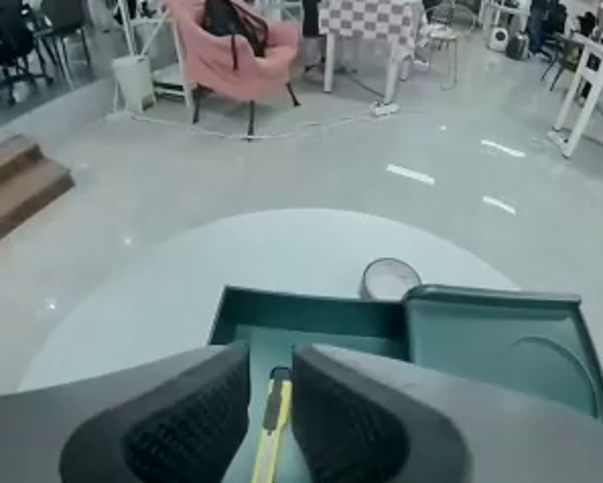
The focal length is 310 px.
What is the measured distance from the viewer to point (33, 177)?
145.6 centimetres

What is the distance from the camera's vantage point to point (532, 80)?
11.791ft

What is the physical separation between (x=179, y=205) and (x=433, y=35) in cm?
295.0

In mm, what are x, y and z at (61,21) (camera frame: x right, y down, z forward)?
(-2219, -1982, 1881)

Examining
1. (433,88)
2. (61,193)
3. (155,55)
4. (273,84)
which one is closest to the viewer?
(61,193)

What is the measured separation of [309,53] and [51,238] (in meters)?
2.797

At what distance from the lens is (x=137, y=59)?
81.93 inches

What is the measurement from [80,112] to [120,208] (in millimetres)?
1323

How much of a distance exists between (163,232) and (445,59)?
178.25 inches

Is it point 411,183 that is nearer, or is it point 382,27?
point 411,183

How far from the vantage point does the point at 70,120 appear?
1.971 m

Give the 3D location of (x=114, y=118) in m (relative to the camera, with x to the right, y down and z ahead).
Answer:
(-1.618, -1.030, 2.221)

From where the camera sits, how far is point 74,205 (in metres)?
1.478

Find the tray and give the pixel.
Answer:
(303, 321)

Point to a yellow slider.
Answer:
(271, 453)

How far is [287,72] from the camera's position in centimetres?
203.0

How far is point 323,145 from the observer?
1.994 meters

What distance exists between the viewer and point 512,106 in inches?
107.30

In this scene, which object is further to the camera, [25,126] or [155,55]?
[155,55]
